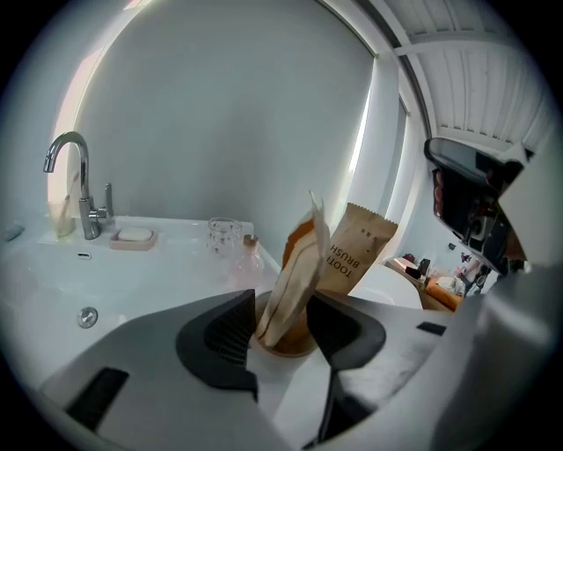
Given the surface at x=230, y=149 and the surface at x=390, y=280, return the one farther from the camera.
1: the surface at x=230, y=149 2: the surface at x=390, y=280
2

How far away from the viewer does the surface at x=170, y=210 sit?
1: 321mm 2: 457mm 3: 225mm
2

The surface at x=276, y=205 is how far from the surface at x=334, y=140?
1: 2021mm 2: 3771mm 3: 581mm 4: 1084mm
3

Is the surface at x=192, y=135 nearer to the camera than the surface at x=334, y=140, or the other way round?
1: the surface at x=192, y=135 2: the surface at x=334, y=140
1

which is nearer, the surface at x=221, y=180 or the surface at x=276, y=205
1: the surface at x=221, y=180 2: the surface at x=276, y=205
1

